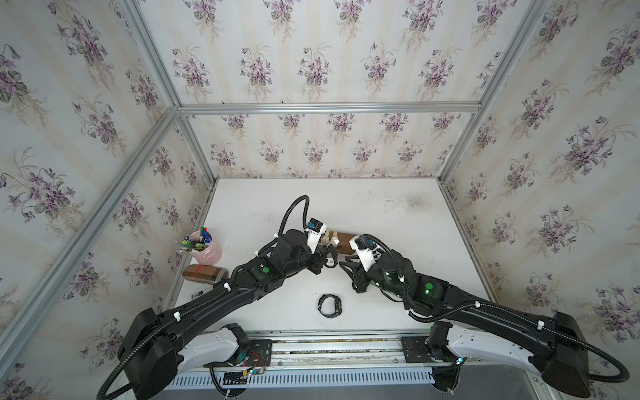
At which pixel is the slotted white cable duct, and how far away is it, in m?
(421, 374), 0.712 m
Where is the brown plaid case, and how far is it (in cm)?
(201, 274), 87.1 cm
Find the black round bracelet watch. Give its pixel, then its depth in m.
(338, 303), 0.798 m
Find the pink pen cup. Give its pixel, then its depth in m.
(206, 251), 0.847 m
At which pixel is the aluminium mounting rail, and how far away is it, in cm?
(291, 350), 75.6 cm
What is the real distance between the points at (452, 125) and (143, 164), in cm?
116.3
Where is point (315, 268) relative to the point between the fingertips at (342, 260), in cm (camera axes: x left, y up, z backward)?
7.9, -0.8, 5.4
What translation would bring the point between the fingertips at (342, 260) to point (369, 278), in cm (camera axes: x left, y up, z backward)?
-6.2, -2.3, 9.4
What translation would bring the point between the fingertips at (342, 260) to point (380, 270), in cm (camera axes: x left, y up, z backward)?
-9.1, 0.0, 10.0
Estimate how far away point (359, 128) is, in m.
1.07
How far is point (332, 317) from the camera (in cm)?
79.1
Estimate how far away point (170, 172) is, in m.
0.94
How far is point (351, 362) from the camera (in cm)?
73.0
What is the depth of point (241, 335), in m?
0.66
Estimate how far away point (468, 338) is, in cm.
59.0
